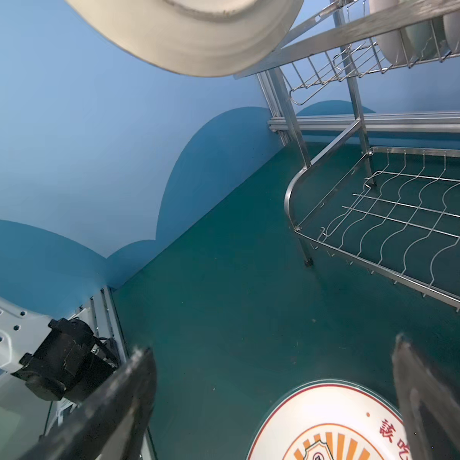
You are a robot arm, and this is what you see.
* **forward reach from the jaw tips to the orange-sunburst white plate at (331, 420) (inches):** 4.1
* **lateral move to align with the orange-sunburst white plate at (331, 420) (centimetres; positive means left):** -7.3
